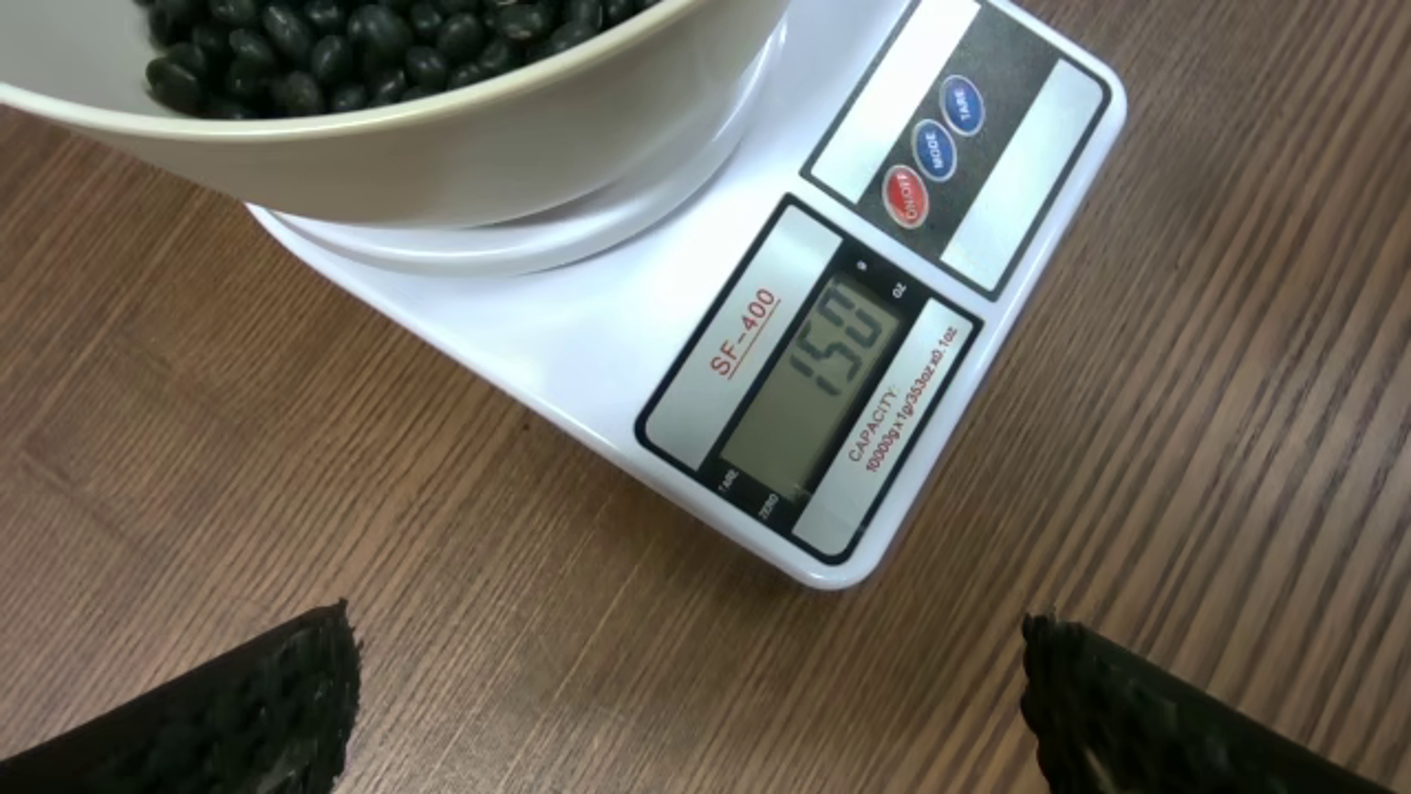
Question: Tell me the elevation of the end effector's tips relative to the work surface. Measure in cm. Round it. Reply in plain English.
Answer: The fingertips are 8cm off the work surface.

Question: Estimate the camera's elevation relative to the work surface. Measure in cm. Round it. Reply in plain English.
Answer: The lens's height over the work surface is 18cm.

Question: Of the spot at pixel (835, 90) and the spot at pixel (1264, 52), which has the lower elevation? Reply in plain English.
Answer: The one that's lower is the spot at pixel (1264, 52).

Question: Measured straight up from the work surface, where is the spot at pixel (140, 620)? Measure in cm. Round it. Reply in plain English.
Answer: The spot at pixel (140, 620) is 0cm above the work surface.

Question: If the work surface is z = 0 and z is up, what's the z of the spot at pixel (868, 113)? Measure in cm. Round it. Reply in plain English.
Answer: Measured up from the work surface, the spot at pixel (868, 113) is at 2cm.

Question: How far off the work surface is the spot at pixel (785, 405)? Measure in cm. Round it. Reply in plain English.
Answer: Relative to the work surface, the height of the spot at pixel (785, 405) is 2cm.

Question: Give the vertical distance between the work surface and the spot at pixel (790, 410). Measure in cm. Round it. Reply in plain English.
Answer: The spot at pixel (790, 410) is 2cm above the work surface.

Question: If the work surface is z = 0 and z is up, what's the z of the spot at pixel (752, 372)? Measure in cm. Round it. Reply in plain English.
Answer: The spot at pixel (752, 372) is 2cm above the work surface.

